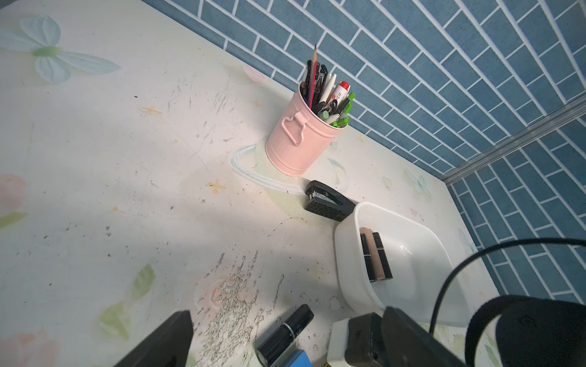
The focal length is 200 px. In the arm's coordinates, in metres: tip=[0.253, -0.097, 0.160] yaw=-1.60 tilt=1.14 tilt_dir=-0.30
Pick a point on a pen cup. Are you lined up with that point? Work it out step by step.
Pen cup: at (300, 138)
Where the gripper would land if lowered straight down: (207, 330)
Gap right in the image ≈ 0.069 m
Gap up in the image ≈ 0.229 m
Image right, in the arm's axes = (cos(yaw), sin(yaw)) = (cos(-1.60), sin(-1.60)) = (-0.029, -1.000)
Image up, in the arm's axes = (-sin(yaw), cos(yaw)) = (1.000, -0.029)
Move = gap right * image right + gap up * image up = 0.069 * (-0.029, -1.000) + 0.229 * (1.000, -0.029) = (0.227, -0.076) m
New position = tip + move = (0.253, -0.097) + (0.227, -0.076) = (0.480, -0.173) m
Distance to move = sqrt(0.227^2 + (-0.076)^2) = 0.239 m
Lined up (within 0.02 m)? 0.239 >= 0.02, so no
